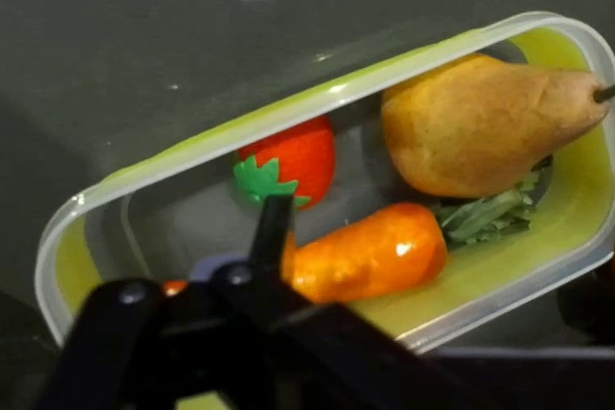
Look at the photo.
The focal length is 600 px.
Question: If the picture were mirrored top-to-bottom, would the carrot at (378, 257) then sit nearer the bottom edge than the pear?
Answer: No.

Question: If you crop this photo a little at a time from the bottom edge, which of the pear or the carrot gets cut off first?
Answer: The carrot.

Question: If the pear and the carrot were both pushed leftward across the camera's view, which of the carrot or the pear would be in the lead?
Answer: The carrot.

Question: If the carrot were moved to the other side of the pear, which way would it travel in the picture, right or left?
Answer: Right.

